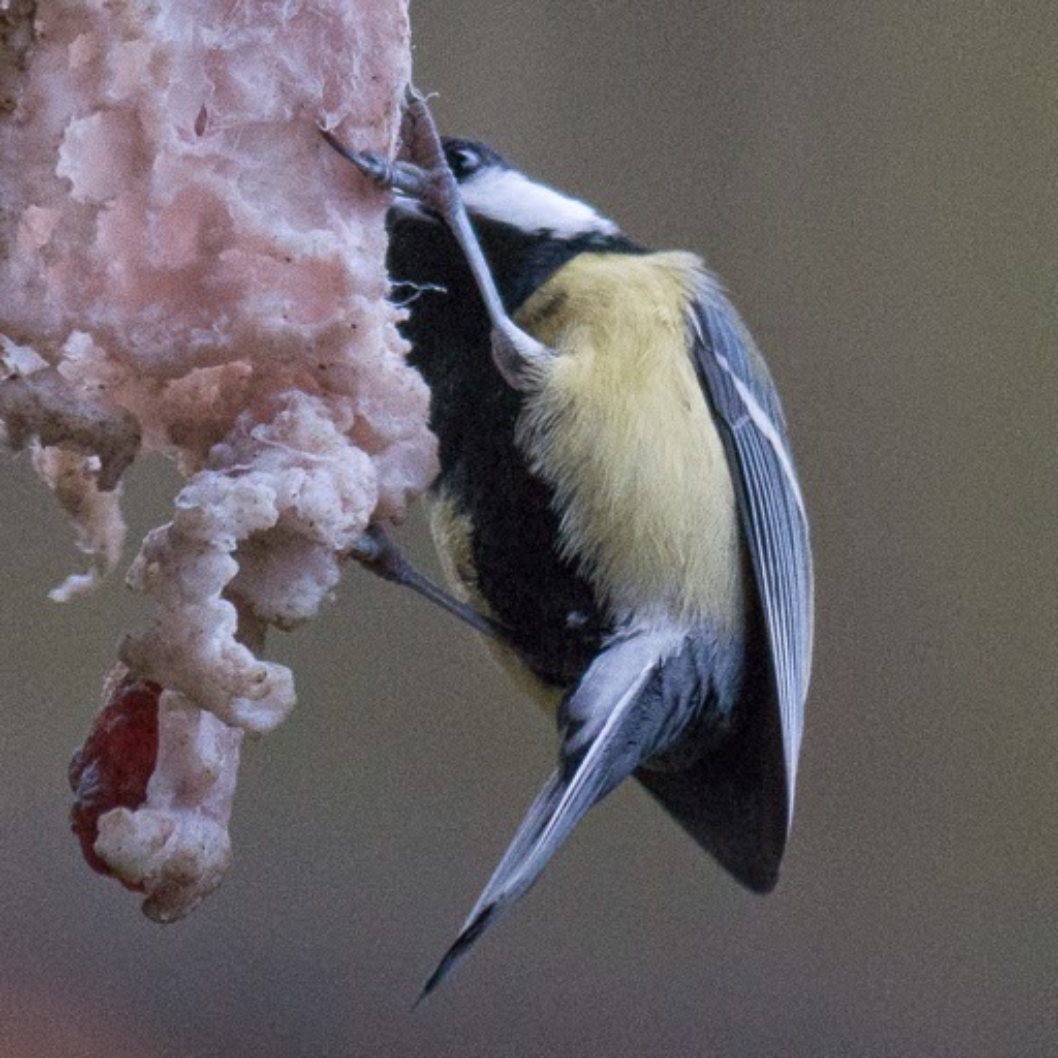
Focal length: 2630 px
teleop here, will the great tit fit between the pads at 2.3 cm open? nope
